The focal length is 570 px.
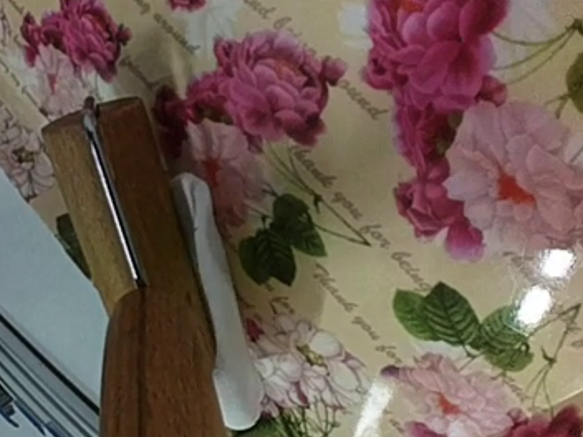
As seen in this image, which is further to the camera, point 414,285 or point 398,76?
point 414,285

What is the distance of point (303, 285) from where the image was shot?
0.518ft

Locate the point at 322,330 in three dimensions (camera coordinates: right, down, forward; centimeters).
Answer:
(0.9, 3.2, 16.2)

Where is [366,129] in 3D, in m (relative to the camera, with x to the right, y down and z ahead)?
(0.017, -0.019, 0.125)

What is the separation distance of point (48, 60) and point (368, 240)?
0.427 feet

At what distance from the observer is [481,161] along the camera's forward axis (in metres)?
0.11

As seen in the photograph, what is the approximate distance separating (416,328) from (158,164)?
0.08m

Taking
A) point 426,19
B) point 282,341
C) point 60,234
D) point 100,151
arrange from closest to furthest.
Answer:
point 426,19
point 100,151
point 282,341
point 60,234

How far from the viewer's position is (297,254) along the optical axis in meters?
0.15

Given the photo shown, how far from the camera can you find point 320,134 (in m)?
0.13

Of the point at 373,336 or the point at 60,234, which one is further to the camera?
the point at 60,234

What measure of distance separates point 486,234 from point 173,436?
2.98 inches

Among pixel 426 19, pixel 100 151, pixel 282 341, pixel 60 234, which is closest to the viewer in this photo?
pixel 426 19

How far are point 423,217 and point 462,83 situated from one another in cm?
3.2

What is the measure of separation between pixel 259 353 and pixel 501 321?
8.5 centimetres

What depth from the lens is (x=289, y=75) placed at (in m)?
0.13

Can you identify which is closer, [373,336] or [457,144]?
[457,144]

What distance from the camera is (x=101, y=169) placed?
0.441ft

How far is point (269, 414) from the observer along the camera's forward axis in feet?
0.65

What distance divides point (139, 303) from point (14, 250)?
20.2 cm

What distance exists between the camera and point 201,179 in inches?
6.45

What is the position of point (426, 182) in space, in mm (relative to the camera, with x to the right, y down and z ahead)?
(29, -8, 122)

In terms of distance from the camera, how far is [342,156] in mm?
132
